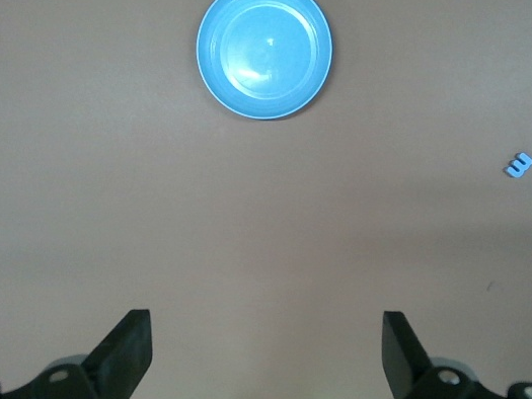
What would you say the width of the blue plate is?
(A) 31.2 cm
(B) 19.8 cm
B
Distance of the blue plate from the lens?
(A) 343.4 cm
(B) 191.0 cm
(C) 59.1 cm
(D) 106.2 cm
C
